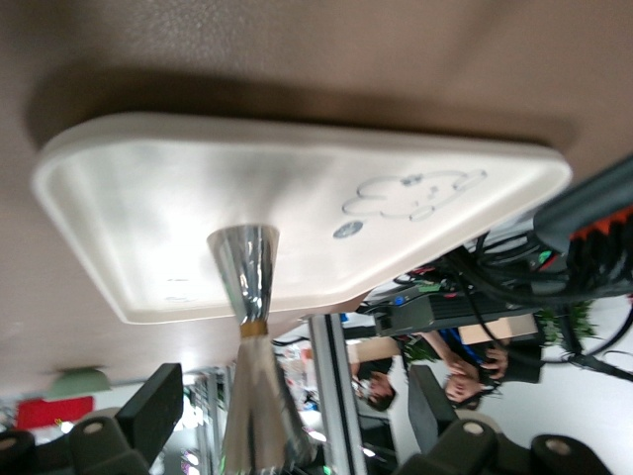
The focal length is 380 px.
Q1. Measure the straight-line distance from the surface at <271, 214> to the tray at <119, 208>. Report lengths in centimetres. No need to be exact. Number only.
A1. 7

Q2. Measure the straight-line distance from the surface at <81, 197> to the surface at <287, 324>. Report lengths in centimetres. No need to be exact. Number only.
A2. 50

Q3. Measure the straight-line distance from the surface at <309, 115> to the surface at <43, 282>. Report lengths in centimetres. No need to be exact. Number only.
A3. 22

